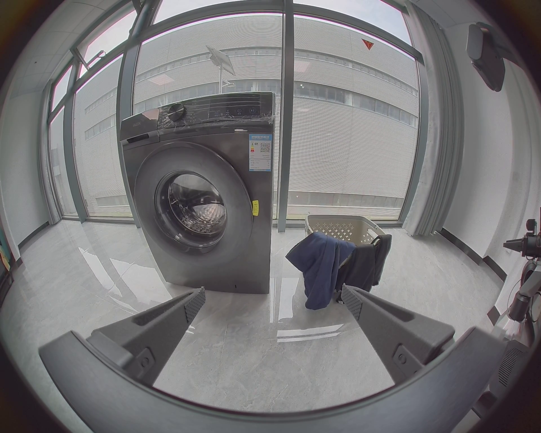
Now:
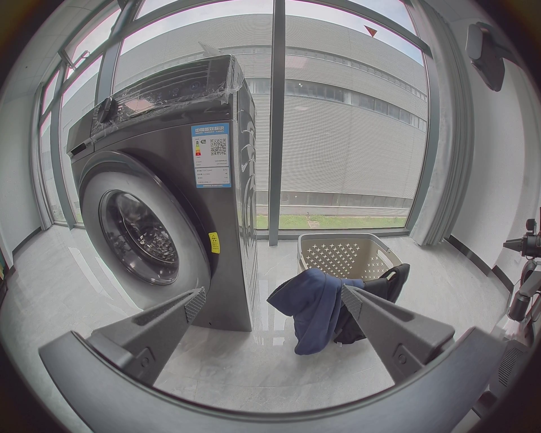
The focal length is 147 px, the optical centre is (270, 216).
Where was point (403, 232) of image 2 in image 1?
[396, 223]
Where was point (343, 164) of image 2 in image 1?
[341, 163]
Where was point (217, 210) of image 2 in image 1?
[260, 185]
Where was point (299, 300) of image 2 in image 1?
[308, 256]
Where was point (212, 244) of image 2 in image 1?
[253, 208]
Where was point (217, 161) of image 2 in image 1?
[263, 156]
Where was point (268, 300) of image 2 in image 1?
[286, 257]
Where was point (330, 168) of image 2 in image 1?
[330, 166]
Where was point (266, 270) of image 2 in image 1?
[276, 250]
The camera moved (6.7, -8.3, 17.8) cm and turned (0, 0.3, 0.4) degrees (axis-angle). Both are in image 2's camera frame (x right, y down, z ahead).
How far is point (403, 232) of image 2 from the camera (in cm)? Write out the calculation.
Match in image 1: (396, 223)
Lens distortion: too large to triangulate
Estimated depth ~ 118.4 cm
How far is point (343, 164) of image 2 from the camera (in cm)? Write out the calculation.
Match in image 1: (341, 163)
Lens distortion: too large to triangulate
Estimated depth ~ 99.1 cm
